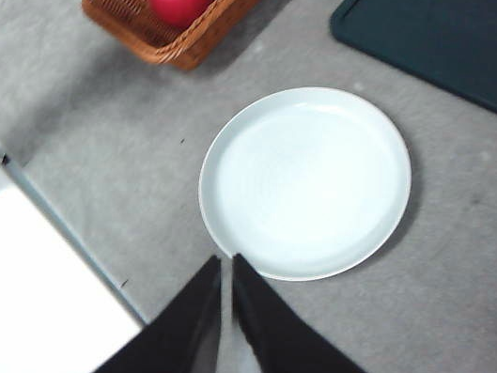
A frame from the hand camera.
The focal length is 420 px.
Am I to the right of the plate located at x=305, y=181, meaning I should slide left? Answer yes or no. No.
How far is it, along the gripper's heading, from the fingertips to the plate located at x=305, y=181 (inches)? 9.9 in.
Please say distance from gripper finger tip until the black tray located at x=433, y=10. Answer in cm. 39.7 cm.
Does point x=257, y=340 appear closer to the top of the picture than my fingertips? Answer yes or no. No.
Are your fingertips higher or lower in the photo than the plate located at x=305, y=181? Lower.
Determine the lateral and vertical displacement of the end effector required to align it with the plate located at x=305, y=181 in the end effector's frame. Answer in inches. 2.9 in right; 3.2 in down.
